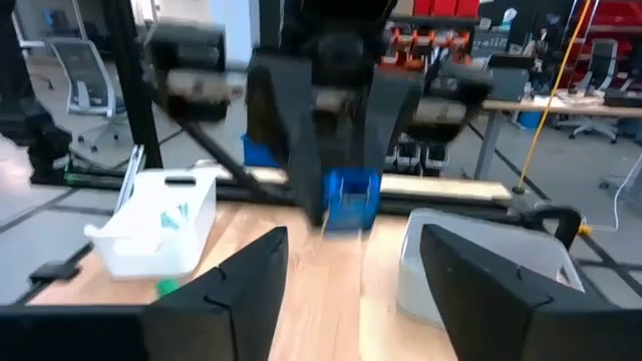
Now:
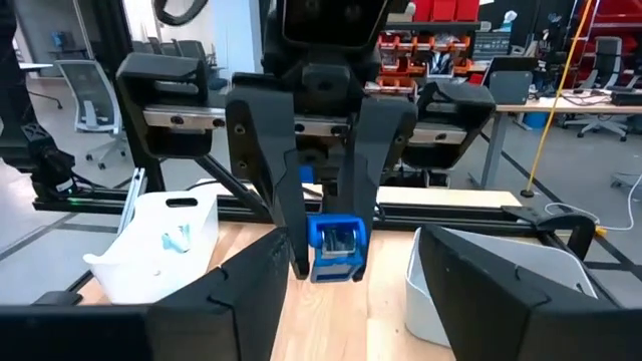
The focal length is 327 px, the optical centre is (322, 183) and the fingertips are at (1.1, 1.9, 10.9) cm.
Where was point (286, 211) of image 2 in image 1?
[301, 171]
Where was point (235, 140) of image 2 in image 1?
[254, 106]
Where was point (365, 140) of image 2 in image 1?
[375, 111]
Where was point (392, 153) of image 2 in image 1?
[399, 124]
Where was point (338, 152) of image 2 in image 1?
[347, 125]
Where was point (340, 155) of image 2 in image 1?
[348, 128]
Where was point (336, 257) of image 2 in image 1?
[349, 210]
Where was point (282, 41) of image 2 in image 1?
[299, 16]
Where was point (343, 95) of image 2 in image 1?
[356, 67]
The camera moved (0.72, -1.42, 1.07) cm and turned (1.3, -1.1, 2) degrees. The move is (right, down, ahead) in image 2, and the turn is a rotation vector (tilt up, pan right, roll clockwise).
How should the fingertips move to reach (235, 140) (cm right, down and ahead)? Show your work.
Match in image 1: (254, 106)
Lens distortion: small
Corrected for the turn = (254, 106) rotated by (-1.3, 1.1, -2) degrees = (258, 116)
Parallax in y = 116 - 140 = -24 px
Pixels from centre = 116 - 183 = -67 px
Depth = (focal length * move down - pixels from centre * move ahead) / parallax = (327 * (-1.42) - (-67) * 1.07) / (-24) = (-464.34 - (-71.69)) / (-24) = -392.65 / (-24) = 16.4 cm
Right of the camera = (x - centre x) * depth / focal length = (235 - 322) * 16.4 / 327 = -4.4 cm
Down from the camera = (y - centre y) * depth / focal length = (140 - 183) * 16.4 / 327 = -2.2 cm
Offset = (right, down, depth) - fingertips = (-4.4, -2.2, 16.4) - (1.1, 1.9, 10.9) = (-5.5, -4.1, 5.5) cm
Between the fingers? no
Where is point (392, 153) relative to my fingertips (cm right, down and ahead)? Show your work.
Match in image 1: (399, 124)
Lens distortion: small
Corrected for the turn = (399, 124) rotated by (-1.3, 1.1, -2) degrees = (403, 129)
Parallax in y = 129 - 153 = -24 px
Pixels from centre = 129 - 183 = -54 px
Depth = (focal length * move down - pixels from centre * move ahead) / parallax = (327 * (-1.42) - (-54) * 1.07) / (-24) = (-464.34 - (-57.78)) / (-24) = -406.56 / (-24) = 16.9 cm
Right of the camera = (x - centre x) * depth / focal length = (392 - 322) * 16.9 / 327 = 3.6 cm
Down from the camera = (y - centre y) * depth / focal length = (153 - 183) * 16.9 / 327 = -1.6 cm
Offset = (right, down, depth) - fingertips = (3.6, -1.6, 16.9) - (1.1, 1.9, 10.9) = (2.5, -3.5, 6.0) cm
Between the fingers? no
